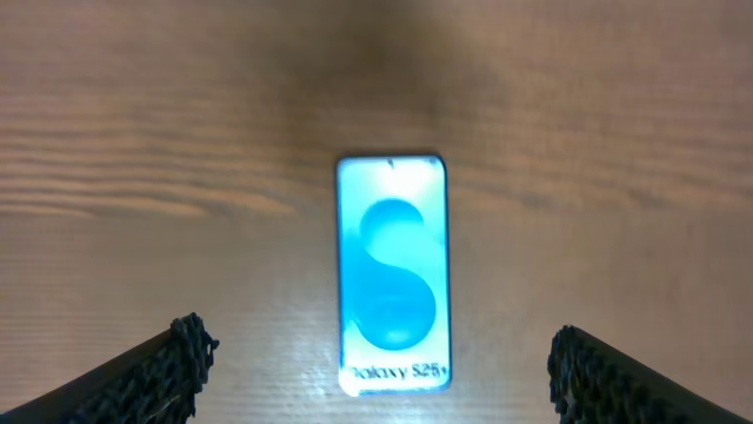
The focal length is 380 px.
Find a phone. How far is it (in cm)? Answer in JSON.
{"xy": [395, 352], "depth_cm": 25.7}
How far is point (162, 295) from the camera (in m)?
0.256
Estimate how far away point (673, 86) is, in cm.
28.1
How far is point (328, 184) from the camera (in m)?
0.265
